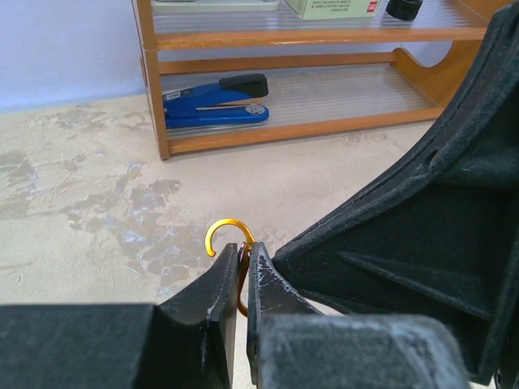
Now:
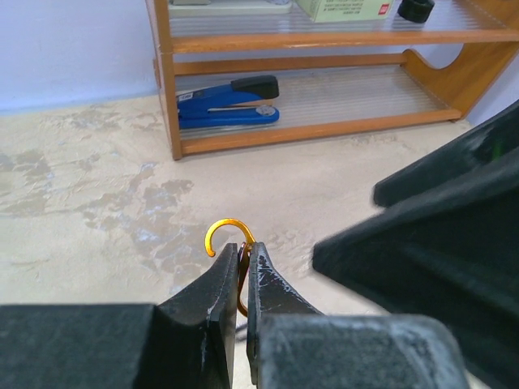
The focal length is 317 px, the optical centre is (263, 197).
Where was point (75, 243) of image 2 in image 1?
[59, 245]
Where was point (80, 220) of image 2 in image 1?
[64, 222]
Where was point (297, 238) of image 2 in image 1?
[287, 238]
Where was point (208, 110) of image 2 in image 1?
[196, 109]
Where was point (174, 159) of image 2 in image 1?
[162, 159]
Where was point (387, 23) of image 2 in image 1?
[375, 21]
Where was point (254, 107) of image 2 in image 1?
[243, 106]
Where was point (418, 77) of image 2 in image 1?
[408, 75]
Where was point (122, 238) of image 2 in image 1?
[108, 240]
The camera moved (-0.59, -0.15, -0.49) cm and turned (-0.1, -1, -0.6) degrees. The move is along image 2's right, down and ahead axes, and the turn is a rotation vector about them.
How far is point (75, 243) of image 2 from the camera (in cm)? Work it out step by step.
Match in image 1: (59, 245)
Lens distortion: small
Corrected for the turn = (59, 245) rotated by (0.1, 1, 0.6) degrees = (66, 242)
Disparity in x = 66 - 75 = -9 px, too small to triangulate
Depth ≈ 32.7 cm
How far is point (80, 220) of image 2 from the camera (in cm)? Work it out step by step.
Match in image 1: (64, 222)
Lens distortion: small
Corrected for the turn = (64, 222) rotated by (0.1, 1, 0.6) degrees = (71, 219)
Disparity in x = 71 - 80 = -9 px, too small to triangulate
Depth ≈ 34.4 cm
